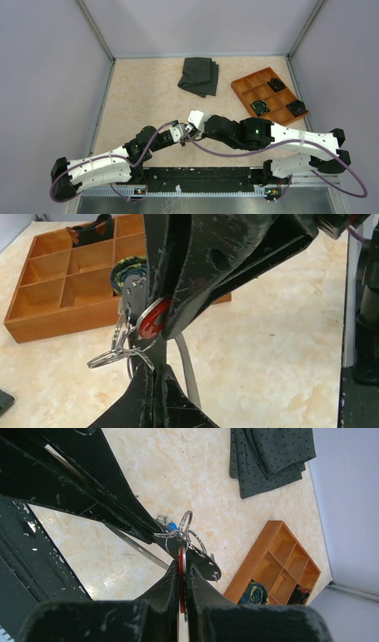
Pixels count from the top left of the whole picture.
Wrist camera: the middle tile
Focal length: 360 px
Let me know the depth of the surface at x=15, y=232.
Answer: approx. 852 mm
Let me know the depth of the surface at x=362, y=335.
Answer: approx. 454 mm
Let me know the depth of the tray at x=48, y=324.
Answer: approx. 535 mm
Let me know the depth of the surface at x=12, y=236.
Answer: approx. 844 mm
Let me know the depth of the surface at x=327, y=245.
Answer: approx. 610 mm
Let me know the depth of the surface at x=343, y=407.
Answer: approx. 403 mm
